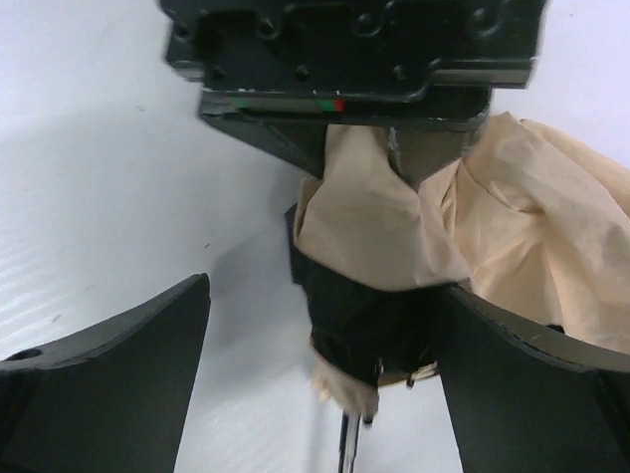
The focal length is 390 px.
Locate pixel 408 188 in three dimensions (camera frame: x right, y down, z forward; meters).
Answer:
(0.030, -0.016, 0.124)

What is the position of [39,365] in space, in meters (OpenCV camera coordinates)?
(-0.048, 0.022, 0.066)

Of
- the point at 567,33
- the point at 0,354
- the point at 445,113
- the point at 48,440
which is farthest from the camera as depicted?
the point at 567,33

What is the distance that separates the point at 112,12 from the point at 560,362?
0.191m

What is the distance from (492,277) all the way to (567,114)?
16.0 cm

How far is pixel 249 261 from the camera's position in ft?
0.581

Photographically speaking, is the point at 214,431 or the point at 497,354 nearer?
the point at 497,354

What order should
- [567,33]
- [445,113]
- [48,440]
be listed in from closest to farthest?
[48,440] → [445,113] → [567,33]

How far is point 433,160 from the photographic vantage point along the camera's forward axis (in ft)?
0.366

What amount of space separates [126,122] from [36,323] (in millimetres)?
84

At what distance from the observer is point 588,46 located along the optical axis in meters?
0.265

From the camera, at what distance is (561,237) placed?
0.566 feet

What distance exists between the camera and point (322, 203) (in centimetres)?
13.1

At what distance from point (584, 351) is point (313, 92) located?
0.254 feet

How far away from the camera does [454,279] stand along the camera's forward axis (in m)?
0.129

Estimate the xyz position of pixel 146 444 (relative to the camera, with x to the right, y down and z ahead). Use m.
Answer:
(-0.042, 0.052, 0.095)

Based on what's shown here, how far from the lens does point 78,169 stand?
0.488 feet

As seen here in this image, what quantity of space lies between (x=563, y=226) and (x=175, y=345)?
167 millimetres

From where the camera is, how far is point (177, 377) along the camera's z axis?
115 millimetres

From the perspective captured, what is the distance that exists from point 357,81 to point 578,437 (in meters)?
0.076

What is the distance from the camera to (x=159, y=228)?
0.528ft

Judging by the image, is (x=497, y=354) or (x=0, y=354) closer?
(x=497, y=354)
